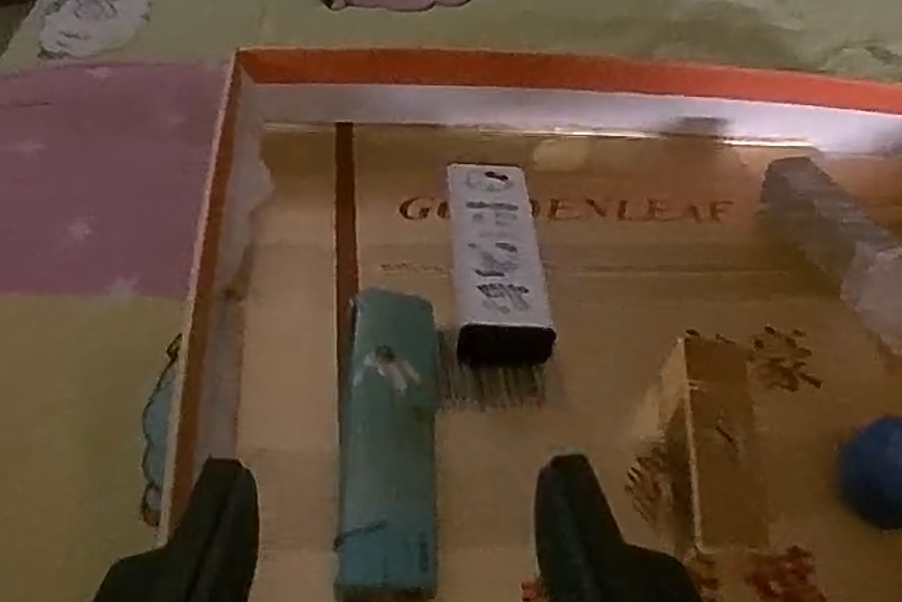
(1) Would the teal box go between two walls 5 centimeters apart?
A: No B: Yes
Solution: B
